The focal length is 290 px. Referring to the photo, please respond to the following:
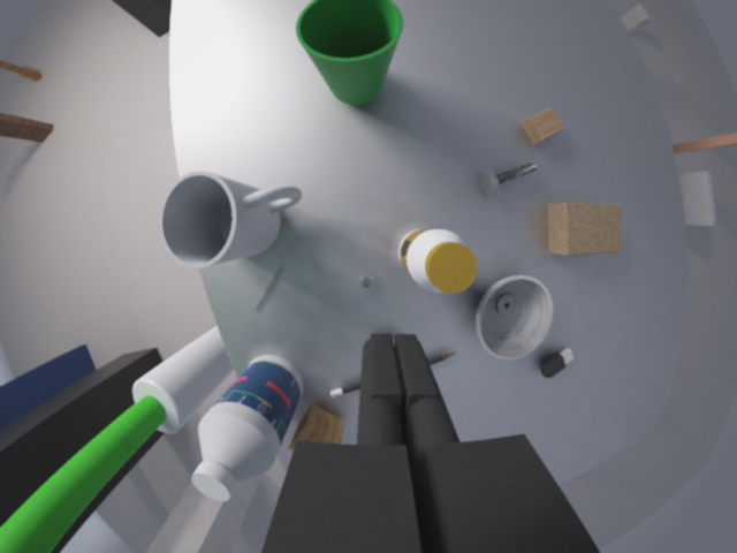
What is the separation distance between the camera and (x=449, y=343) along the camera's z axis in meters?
0.292

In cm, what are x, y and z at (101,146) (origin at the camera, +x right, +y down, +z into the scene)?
(-153.3, -74.5, 105.5)

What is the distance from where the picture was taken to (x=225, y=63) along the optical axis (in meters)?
0.244

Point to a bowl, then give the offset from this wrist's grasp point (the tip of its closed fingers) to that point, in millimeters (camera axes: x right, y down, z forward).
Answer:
[519, 323], offset (154, 17, 170)

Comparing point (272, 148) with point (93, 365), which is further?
point (93, 365)

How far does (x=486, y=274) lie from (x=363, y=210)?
13.9 cm

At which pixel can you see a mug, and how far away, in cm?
(210, 218), 25.0 cm

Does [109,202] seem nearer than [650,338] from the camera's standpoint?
No

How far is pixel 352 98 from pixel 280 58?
10.9cm

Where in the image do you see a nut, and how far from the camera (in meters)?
[366,287], 0.277 meters

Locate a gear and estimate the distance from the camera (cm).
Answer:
(501, 304), 27.3 cm

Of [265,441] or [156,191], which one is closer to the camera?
[265,441]

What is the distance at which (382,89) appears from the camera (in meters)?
0.251

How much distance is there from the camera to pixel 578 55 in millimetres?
231

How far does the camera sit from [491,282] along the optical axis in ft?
0.922

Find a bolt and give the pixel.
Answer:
(493, 182)

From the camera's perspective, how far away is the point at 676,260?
0.891 ft

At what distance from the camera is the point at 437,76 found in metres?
0.247

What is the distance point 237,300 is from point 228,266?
0.037m

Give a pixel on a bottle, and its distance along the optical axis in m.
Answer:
[442, 262], 0.163 m

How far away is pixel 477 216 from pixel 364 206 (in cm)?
11.2

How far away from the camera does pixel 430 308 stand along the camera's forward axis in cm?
28.6

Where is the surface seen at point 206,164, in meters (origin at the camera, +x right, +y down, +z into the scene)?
(-0.174, -0.121, 0.264)
